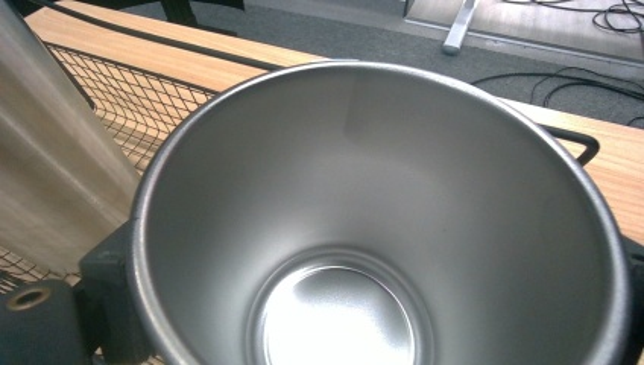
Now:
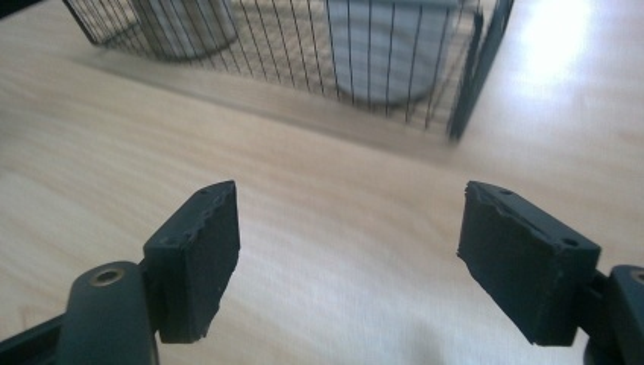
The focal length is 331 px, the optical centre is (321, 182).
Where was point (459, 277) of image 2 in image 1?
out of view
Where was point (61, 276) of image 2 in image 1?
out of view
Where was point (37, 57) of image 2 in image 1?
out of view
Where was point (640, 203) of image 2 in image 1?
out of view
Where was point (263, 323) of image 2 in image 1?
out of view
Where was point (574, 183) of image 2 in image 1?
out of view
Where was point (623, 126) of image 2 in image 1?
out of view
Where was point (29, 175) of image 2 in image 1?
out of view
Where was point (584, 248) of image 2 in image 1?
on the gripper
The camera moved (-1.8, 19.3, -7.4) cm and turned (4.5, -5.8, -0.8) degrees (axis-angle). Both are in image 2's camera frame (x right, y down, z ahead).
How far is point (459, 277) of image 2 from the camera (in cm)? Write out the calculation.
Same point in image 1: out of view, so can't triangulate
Depth by eye ≈ 15.1 cm
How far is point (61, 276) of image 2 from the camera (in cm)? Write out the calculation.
Same point in image 1: out of view, so can't triangulate
Depth by eye ≈ 17.4 cm
